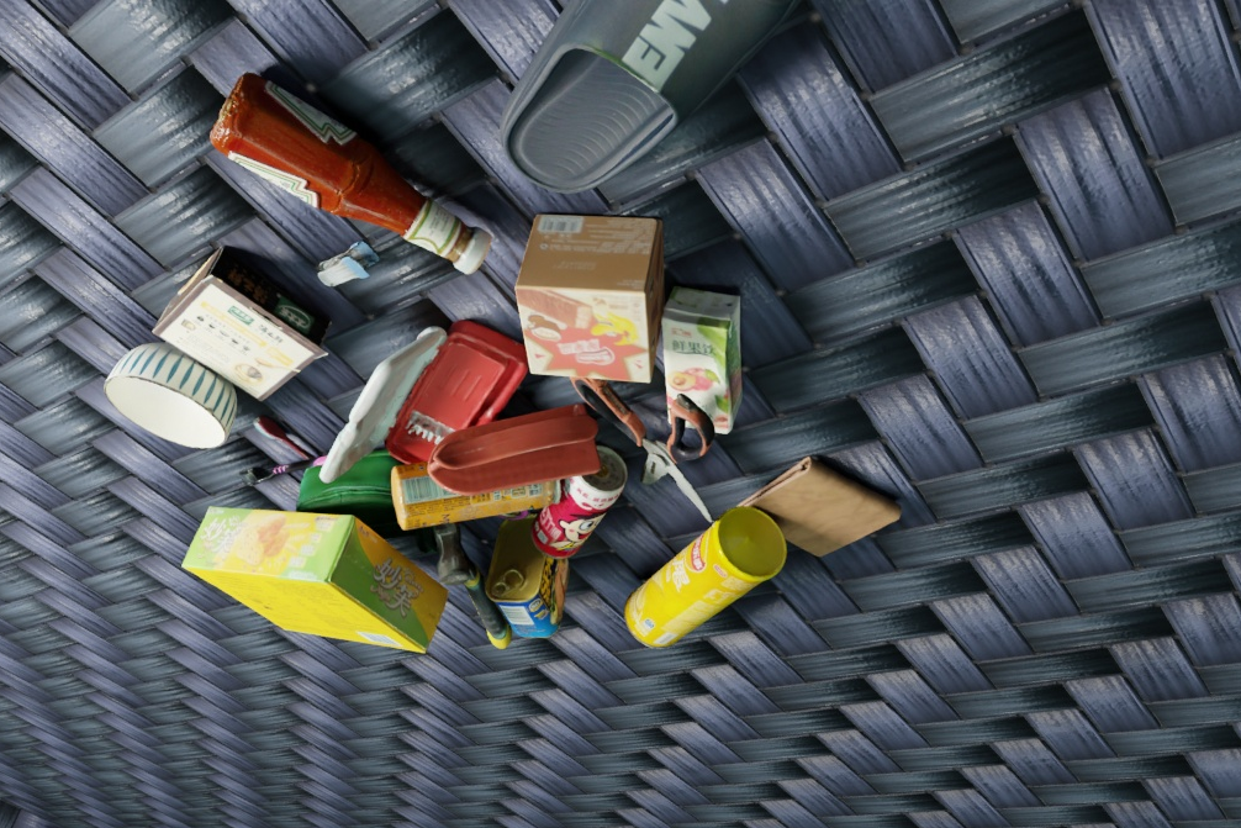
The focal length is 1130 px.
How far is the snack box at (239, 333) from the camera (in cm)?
95.6
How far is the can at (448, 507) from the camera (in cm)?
101.6
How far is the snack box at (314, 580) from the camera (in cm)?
109.1
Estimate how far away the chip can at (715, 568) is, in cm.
109.8
